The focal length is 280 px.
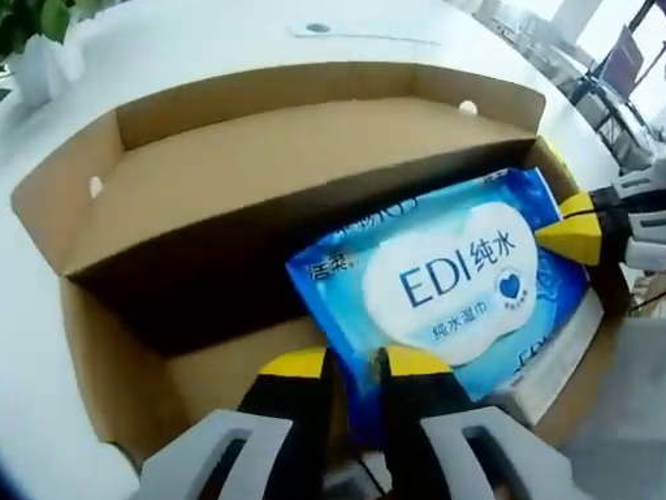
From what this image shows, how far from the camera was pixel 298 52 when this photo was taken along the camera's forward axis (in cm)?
28.7

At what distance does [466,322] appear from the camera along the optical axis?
11.7 cm

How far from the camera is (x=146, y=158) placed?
146 millimetres

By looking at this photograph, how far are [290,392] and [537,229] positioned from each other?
16.4cm

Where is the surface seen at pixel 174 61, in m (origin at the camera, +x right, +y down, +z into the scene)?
(-0.217, -0.237, 0.253)

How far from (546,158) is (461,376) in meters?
0.17

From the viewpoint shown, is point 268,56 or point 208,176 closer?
point 208,176

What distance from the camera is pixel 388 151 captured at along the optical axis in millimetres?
122

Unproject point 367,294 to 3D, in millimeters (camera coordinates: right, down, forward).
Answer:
(15, 20, 118)

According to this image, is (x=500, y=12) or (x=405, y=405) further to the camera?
(x=500, y=12)

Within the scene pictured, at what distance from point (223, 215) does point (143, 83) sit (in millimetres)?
305

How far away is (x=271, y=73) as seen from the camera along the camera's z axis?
18.9cm

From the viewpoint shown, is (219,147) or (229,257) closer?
(229,257)

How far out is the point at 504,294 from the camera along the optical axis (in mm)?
126

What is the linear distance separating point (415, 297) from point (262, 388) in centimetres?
7.6

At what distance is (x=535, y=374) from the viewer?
0.347 feet

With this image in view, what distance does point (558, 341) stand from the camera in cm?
11.5

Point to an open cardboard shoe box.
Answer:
[100, 345]
